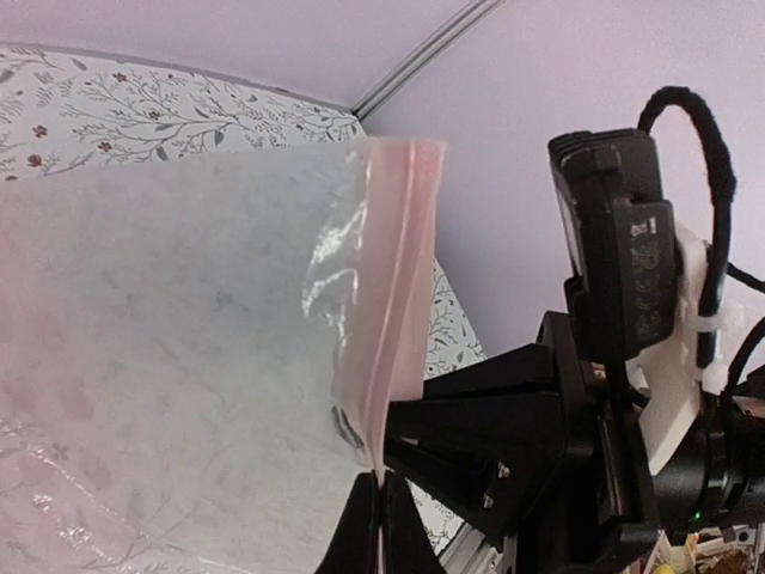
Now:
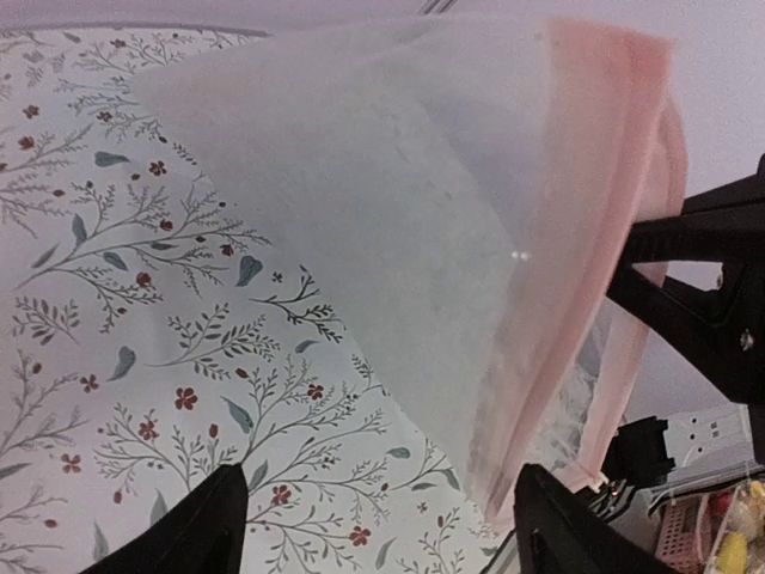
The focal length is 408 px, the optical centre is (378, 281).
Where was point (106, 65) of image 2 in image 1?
[109, 97]
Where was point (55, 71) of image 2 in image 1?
[62, 95]
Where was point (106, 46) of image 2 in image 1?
[109, 78]
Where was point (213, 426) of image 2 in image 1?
[185, 431]
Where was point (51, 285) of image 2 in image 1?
[52, 293]
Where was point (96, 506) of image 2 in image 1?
[79, 491]
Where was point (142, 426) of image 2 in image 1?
[125, 425]
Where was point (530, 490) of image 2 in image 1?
on the gripper
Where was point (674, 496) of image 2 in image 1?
hidden
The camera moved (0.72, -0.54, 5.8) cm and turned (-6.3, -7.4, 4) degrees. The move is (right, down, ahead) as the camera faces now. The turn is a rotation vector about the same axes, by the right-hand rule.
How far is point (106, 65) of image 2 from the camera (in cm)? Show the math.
In image 1: (109, 97)
Lens distortion: too large to triangulate
Depth ≈ 32.0 cm
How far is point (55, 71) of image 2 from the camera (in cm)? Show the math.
In image 1: (62, 95)
Lens distortion: too large to triangulate
Depth ≈ 27.8 cm
